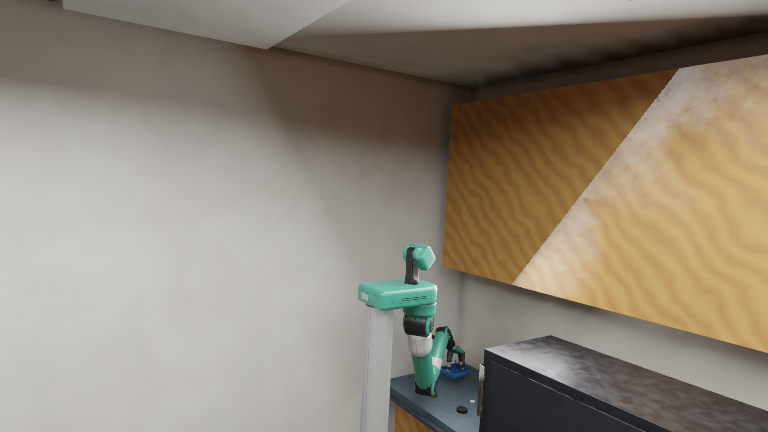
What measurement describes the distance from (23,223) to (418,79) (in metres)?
2.005

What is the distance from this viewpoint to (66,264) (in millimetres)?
1907

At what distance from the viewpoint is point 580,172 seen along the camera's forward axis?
2.087m

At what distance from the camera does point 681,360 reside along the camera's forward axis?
6.542 feet

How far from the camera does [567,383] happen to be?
6.015 ft

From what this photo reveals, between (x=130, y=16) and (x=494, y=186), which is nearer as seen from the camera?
(x=130, y=16)

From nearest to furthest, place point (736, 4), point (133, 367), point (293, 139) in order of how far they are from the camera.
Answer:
1. point (736, 4)
2. point (133, 367)
3. point (293, 139)

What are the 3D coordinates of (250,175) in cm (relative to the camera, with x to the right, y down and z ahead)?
(-63.5, -19.3, 228.1)

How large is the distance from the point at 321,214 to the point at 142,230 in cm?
84.2

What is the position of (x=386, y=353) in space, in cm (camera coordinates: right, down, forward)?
(1.0, 57.1, 199.2)

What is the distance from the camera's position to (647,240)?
184.5cm

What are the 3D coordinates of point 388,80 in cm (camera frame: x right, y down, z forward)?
(2.5, -75.1, 265.7)

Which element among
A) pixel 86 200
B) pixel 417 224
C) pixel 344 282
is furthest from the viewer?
pixel 417 224

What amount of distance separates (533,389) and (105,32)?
7.340 feet

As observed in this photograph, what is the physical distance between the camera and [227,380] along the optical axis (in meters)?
2.305

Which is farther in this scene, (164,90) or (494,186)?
(494,186)

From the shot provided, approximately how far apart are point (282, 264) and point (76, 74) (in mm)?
1182

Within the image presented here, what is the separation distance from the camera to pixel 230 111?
7.232ft

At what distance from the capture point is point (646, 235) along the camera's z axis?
1848 millimetres

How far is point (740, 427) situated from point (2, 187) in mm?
2693

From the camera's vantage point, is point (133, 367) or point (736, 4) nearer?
point (736, 4)

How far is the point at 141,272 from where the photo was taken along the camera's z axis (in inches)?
81.04

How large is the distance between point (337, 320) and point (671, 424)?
1.593 meters
